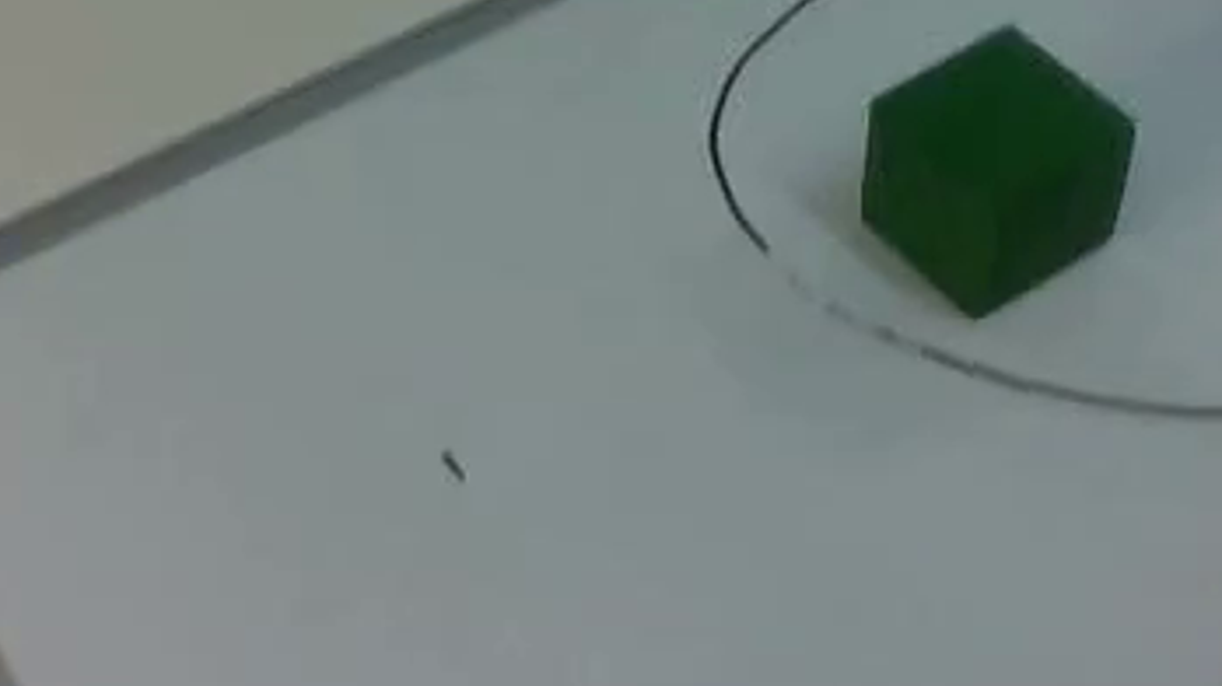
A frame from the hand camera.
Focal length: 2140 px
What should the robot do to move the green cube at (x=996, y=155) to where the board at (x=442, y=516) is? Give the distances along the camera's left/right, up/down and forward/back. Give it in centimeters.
Left: 14.1 centimeters, down: 9.2 centimeters, back: 0.4 centimeters.
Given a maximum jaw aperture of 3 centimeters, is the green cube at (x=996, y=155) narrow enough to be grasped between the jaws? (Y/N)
N.
